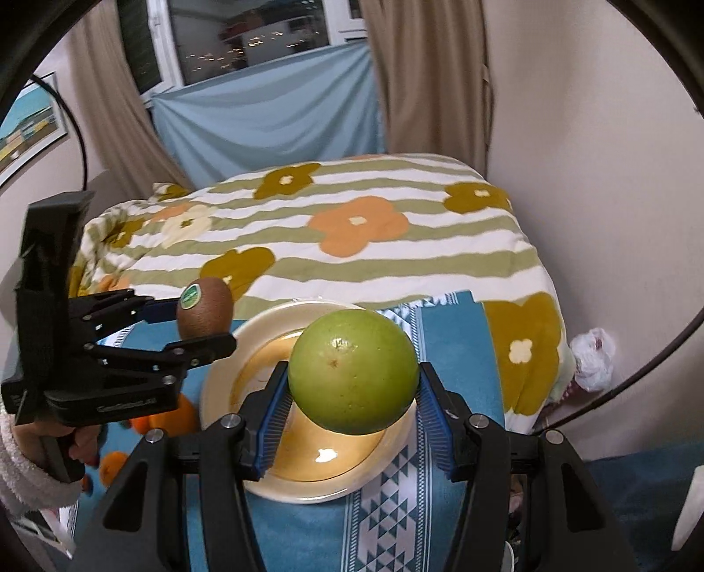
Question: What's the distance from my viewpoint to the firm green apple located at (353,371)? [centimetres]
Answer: 8.6 centimetres

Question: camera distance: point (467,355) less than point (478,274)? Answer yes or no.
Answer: yes

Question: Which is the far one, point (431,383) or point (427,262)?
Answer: point (427,262)

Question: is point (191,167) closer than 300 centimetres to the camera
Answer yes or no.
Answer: yes

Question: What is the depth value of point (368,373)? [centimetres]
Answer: 8.7 centimetres

